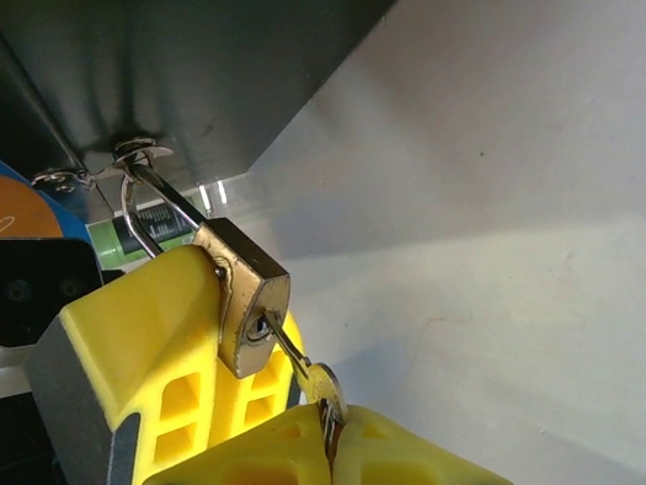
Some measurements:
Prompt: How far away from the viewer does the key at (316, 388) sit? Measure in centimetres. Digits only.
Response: 9.0

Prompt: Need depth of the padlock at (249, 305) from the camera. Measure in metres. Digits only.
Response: 0.105

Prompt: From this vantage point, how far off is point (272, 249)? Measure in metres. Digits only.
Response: 0.269

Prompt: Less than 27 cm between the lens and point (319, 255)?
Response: yes

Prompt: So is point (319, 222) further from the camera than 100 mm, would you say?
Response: yes

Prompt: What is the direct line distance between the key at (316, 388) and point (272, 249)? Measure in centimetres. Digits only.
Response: 18.2

